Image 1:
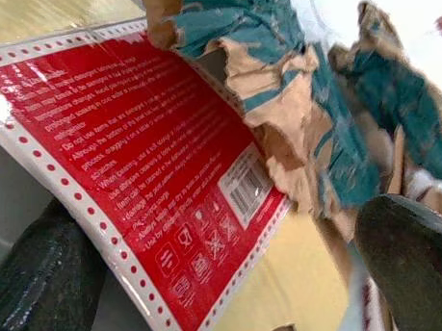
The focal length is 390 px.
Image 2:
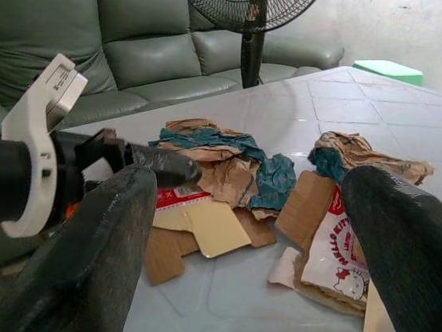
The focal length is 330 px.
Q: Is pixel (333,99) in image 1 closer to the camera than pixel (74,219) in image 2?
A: no
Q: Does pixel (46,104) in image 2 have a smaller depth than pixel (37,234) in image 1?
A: no
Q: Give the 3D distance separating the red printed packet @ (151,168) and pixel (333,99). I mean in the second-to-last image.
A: 13.0 centimeters
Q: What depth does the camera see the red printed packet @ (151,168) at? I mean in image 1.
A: 9.7 centimeters
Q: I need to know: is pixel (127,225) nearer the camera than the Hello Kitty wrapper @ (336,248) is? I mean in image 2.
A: yes
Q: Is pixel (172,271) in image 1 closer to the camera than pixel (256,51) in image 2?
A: yes
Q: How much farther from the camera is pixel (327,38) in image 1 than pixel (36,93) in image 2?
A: 6.6 centimeters
